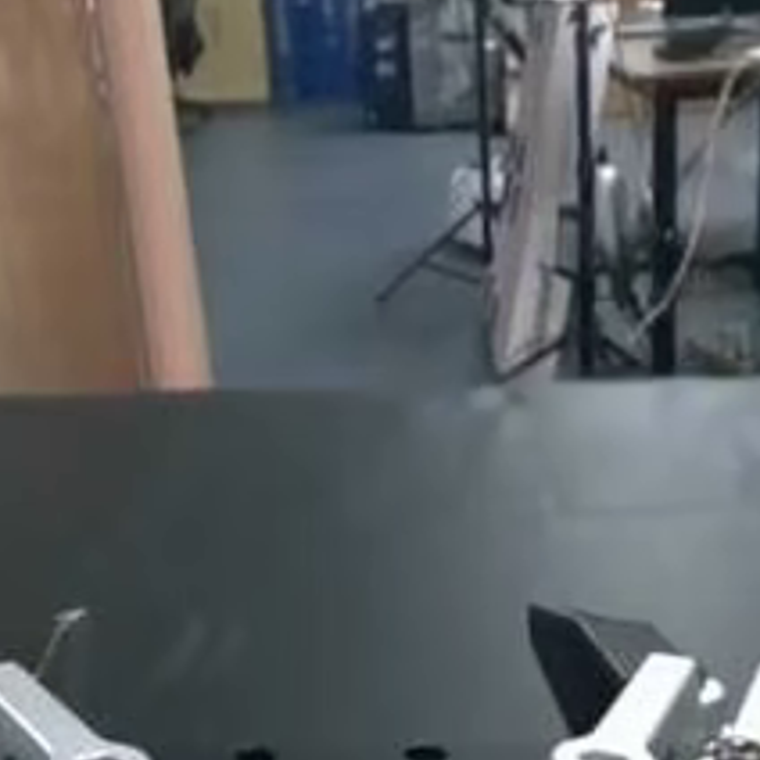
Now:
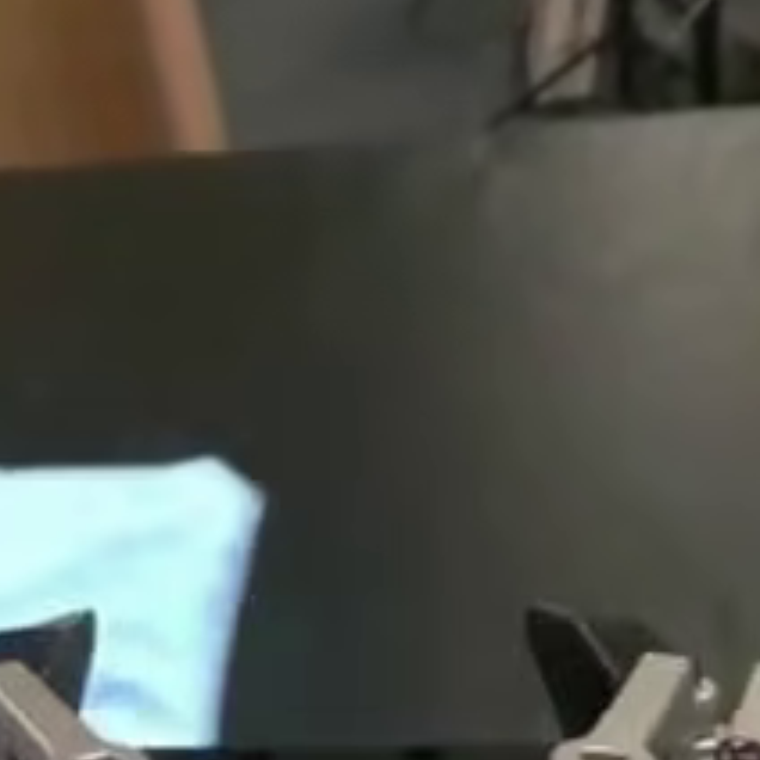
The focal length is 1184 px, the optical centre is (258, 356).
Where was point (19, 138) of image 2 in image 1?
[10, 389]
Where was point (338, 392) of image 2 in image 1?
[375, 588]
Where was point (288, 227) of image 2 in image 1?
[320, 452]
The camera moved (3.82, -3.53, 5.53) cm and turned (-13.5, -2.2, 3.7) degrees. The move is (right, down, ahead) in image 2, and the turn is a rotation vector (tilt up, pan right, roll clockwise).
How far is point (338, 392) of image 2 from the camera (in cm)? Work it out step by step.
In image 1: (375, 588)
Lens distortion: small
Without the rotation = (375, 588) rotated by (13.5, 2.2, -3.7) degrees = (424, 297)
Disparity in y = 297 - 392 = -95 px
Pixels from centre = 297 - 356 = -59 px
Depth = (focal length × move down - pixels from centre × move ahead) / disparity = (1184 × (-3.53) - (-59) × 5.53) / (-95) = (-4179.52 - (-326.27)) / (-95) = -3853.25 / (-95) = 40.6 cm
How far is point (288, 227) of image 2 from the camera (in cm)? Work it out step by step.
In image 1: (320, 452)
Lens distortion: small
Without the rotation = (320, 452) rotated by (13.5, 2.2, -3.7) degrees = (364, 166)
Disparity in x = 364 - 288 = 76 px
Pixels from centre = 364 - 258 = 106 px
Depth = (focal length × move right - pixels from centre × move ahead) / disparity = (1184 × 3.82 - 106 × 5.53) / 76 = (4522.88 - 586.18) / 76 = 3936.7 / 76 = 51.8 cm
